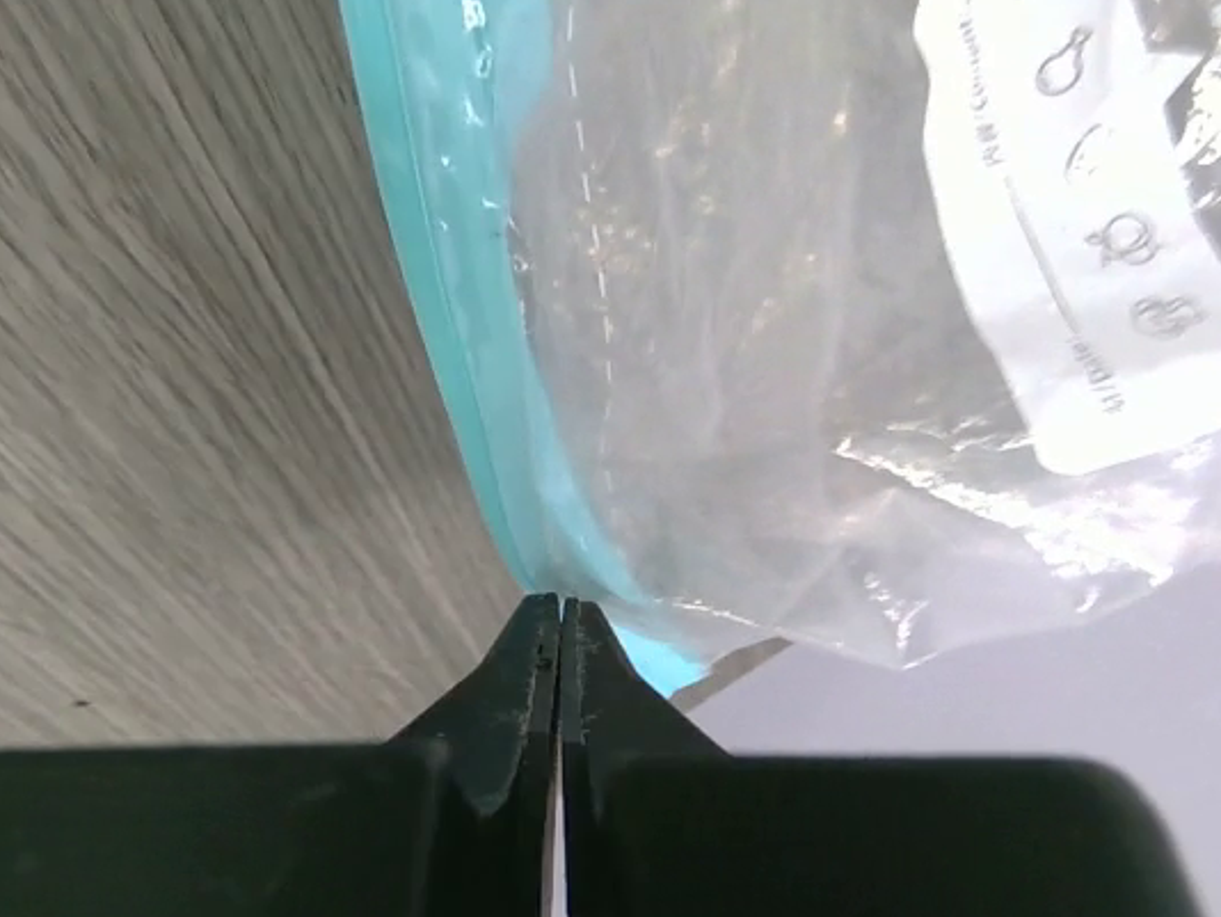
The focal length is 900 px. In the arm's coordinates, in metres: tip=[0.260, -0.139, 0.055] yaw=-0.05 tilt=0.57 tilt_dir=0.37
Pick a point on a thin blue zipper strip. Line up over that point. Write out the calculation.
Thin blue zipper strip: pixel (476, 312)
Where the gripper would land: (510, 562)
Offset right in the picture ≈ 0.003 m
Offset up in the picture ≈ 0.041 m
Picture right, in the arm's axes = (cos(yaw), sin(yaw)) = (cos(-0.05), sin(-0.05)) = (0.999, -0.050)
Picture up, in the arm's axes = (-sin(yaw), cos(yaw)) = (0.050, 0.999)
Move = offset right × picture right + offset up × picture up = 0.003 × (0.999, -0.050) + 0.041 × (0.050, 0.999) = (0.005, 0.041) m
New position = tip + move = (0.260, -0.139) + (0.005, 0.041) = (0.265, -0.098) m
Length of the move = √(0.005² + 0.041²) = 0.041 m
Lined up already (within 0.02 m)? 0.041 ≥ 0.02, so no
